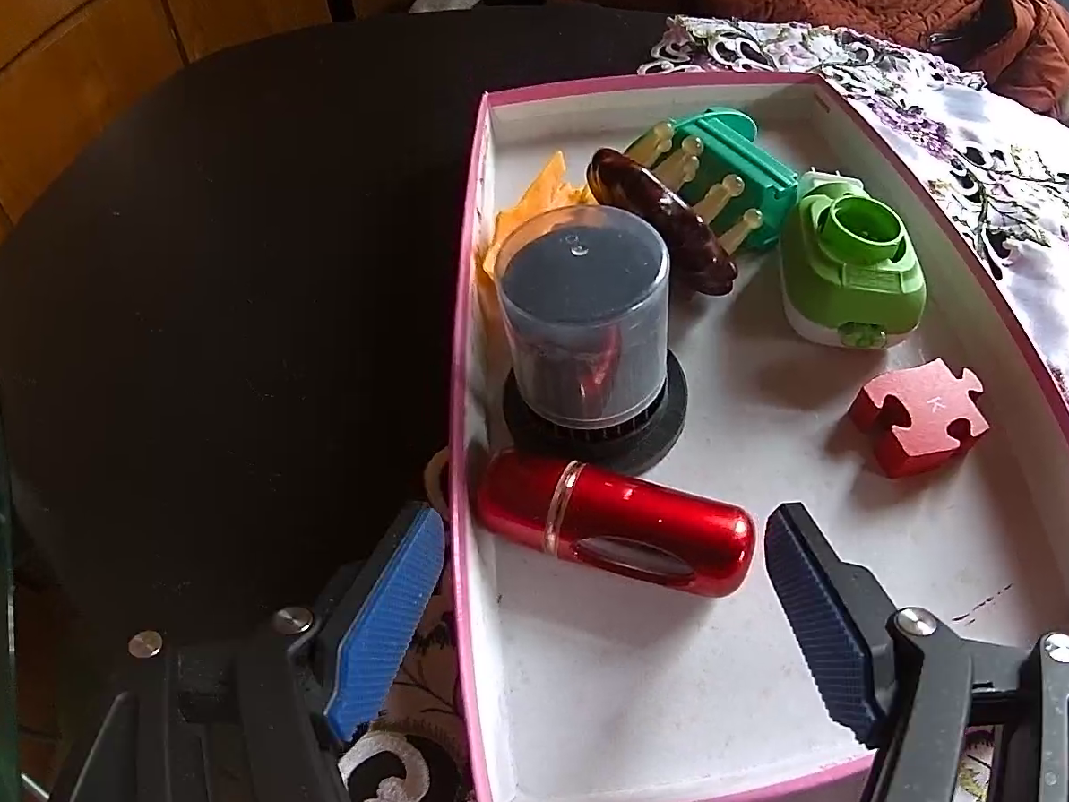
Sanity check: how long is the red metal cylinder really? Use cm. A rough figure will do.
approx. 7 cm
Tell me how far into the scene the pink-rimmed box sits, measured from the camera. Use cm. A rough figure will do.
approx. 13 cm
